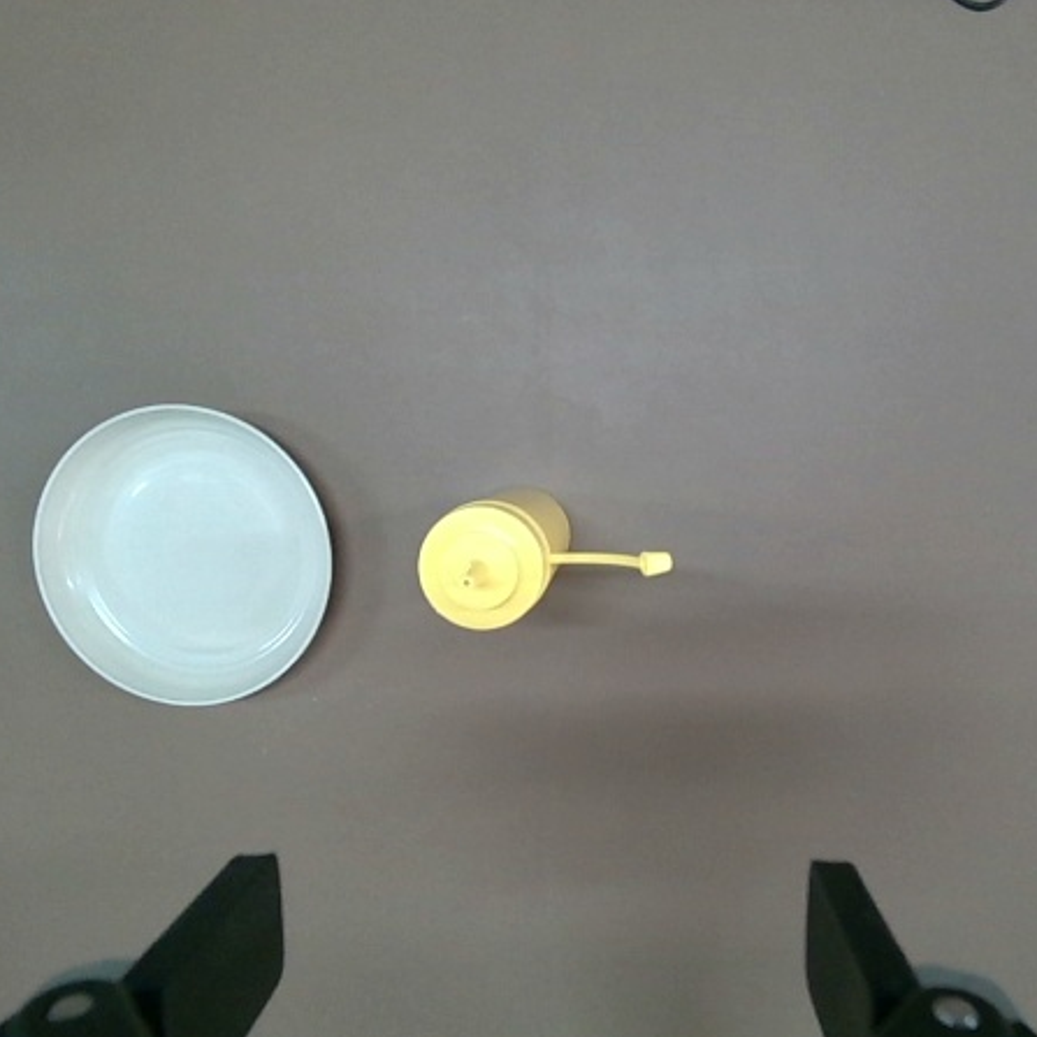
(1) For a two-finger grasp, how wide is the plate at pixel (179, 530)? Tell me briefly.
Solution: 199mm
